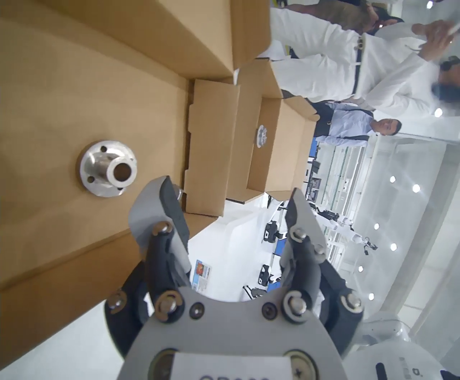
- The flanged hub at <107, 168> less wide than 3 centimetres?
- no
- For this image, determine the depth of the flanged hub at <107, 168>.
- Roughly 15.1 centimetres.
